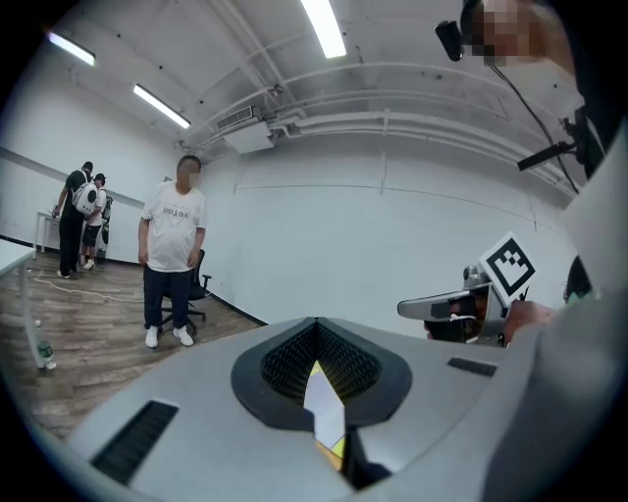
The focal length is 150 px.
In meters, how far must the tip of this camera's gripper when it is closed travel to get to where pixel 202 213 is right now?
1.507

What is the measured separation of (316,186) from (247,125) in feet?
5.027

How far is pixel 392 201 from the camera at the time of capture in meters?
1.656

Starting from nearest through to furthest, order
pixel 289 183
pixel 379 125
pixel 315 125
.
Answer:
pixel 379 125
pixel 315 125
pixel 289 183

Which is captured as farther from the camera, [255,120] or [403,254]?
[255,120]

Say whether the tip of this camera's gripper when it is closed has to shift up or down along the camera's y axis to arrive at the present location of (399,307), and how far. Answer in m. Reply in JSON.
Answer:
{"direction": "down", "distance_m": 0.041}

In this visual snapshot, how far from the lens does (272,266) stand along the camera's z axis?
6.710ft

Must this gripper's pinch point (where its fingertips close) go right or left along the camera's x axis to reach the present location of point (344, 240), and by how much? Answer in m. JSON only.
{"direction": "right", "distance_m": 0.354}

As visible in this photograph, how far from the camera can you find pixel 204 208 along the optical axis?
116.6 cm

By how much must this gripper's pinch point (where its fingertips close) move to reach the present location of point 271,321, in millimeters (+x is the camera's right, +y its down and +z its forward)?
(-626, 985, 1819)

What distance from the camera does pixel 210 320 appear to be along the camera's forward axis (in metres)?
1.645

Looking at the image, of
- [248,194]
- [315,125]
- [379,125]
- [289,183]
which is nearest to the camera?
[379,125]

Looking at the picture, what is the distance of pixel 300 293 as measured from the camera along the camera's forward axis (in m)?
1.849

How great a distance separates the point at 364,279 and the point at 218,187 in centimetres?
343.3

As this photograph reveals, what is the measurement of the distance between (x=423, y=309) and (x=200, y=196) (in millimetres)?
1623

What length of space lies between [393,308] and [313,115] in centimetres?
308.4

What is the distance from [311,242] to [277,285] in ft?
2.498

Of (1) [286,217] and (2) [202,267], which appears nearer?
(1) [286,217]

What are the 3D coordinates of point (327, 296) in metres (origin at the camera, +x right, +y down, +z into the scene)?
(0.148, 0.590, 1.736)

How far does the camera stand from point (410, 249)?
4.963 feet

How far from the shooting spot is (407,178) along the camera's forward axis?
64.07 inches

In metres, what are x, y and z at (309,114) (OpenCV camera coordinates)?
(-0.091, -2.239, 1.980)

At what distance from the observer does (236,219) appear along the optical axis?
2.439 meters

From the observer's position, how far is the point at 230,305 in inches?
86.78

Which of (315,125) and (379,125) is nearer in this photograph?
(379,125)

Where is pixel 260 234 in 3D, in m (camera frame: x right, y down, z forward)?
(-0.838, -0.202, 2.201)

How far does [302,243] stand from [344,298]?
0.873 m
